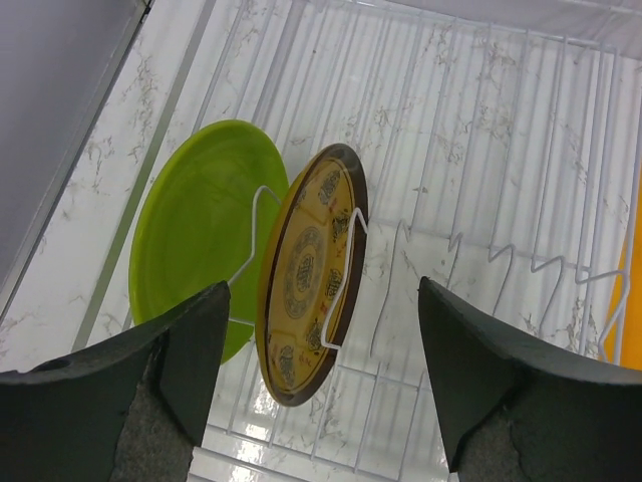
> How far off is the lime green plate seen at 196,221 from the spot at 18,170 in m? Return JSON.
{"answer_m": 0.248}
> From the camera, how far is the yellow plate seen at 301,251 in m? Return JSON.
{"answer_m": 0.223}
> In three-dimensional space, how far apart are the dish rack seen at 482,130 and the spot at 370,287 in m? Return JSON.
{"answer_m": 0.164}
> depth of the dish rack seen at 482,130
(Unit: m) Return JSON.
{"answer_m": 0.331}
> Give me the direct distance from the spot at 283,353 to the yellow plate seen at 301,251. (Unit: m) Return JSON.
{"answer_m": 0.057}
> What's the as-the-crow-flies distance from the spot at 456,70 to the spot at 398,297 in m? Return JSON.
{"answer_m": 0.207}
